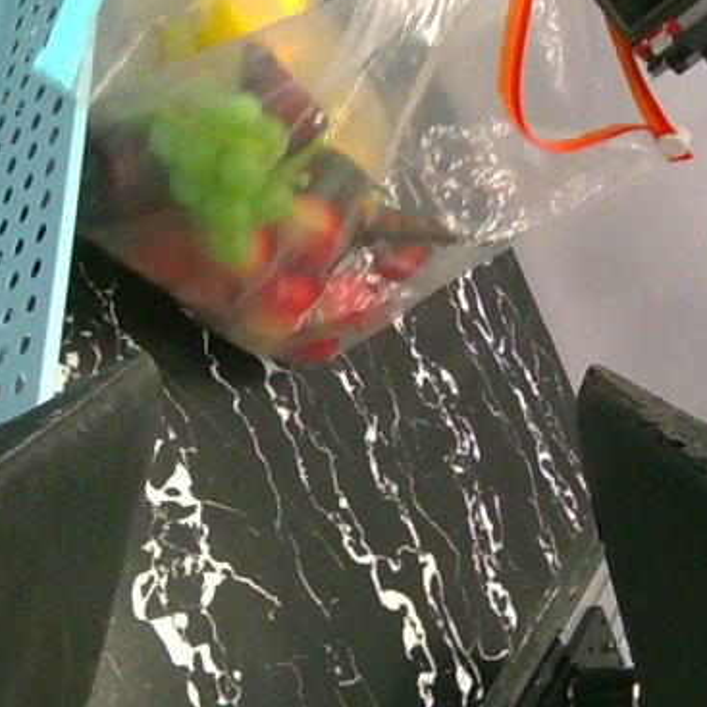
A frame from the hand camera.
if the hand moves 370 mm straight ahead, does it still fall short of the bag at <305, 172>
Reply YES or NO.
NO

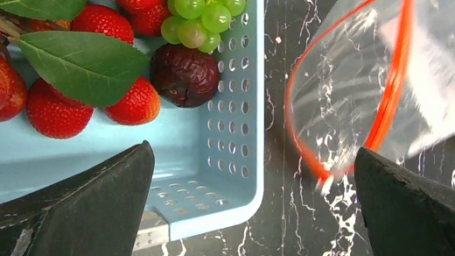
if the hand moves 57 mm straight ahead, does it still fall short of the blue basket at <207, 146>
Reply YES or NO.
YES

